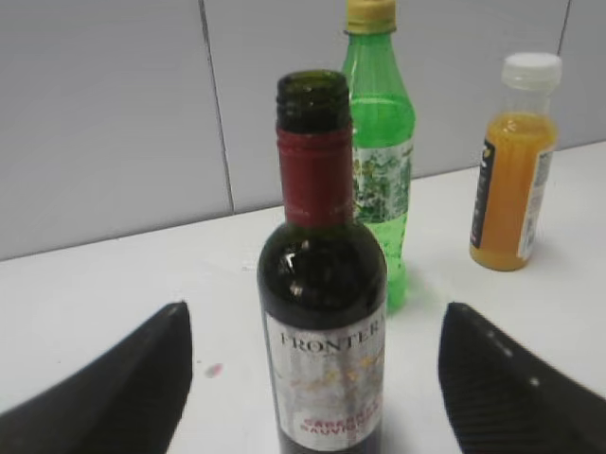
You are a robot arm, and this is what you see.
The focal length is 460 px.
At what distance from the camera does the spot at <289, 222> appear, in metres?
0.195 metres

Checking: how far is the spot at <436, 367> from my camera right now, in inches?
13.1 inches

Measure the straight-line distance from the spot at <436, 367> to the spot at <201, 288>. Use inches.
8.5 inches

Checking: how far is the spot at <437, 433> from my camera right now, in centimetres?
28.7 centimetres

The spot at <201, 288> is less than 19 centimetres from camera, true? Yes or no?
no

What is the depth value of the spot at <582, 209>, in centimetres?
51.2 centimetres

